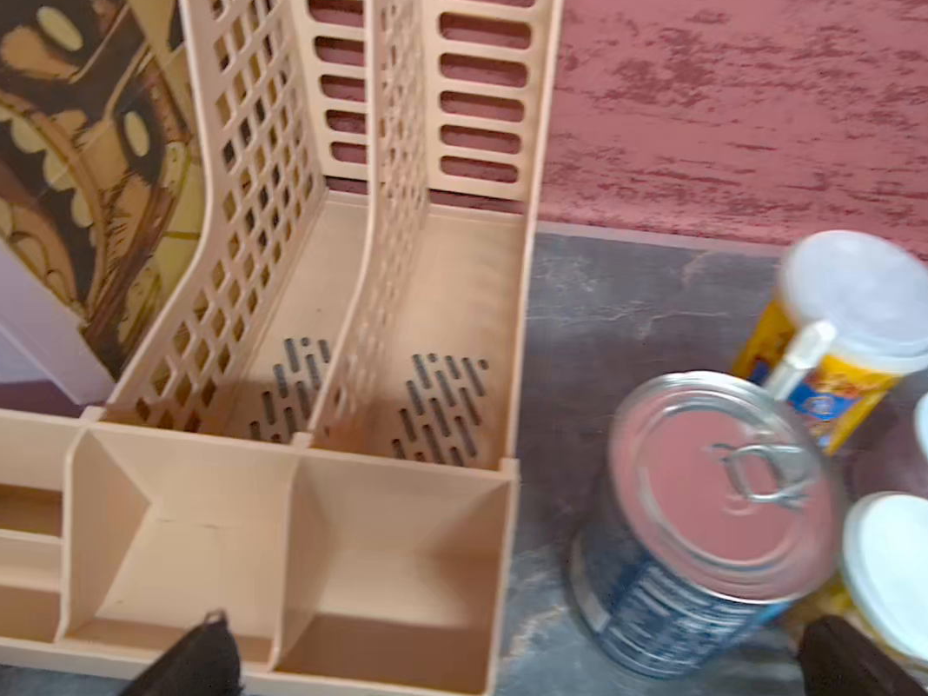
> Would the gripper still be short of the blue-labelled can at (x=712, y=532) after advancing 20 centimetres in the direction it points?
Nope
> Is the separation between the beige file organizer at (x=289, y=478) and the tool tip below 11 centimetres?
Nope
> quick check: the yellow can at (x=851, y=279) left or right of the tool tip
Right
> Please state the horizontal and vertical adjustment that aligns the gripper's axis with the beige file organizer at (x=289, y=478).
Left 84 millimetres and down 59 millimetres
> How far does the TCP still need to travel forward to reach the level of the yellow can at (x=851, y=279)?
~156 millimetres
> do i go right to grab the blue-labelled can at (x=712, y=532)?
Yep
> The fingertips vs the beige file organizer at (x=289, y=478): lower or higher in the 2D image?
Lower
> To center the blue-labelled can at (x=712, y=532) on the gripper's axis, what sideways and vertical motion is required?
Right 67 millimetres and down 66 millimetres
